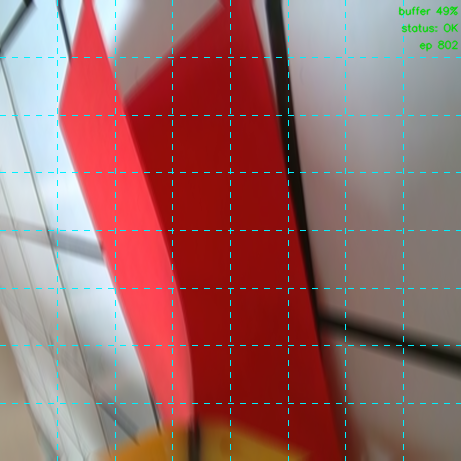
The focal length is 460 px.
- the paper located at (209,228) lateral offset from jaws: 0.1 inches right
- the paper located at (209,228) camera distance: 3.8 inches
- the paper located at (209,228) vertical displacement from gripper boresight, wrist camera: 1.5 inches up
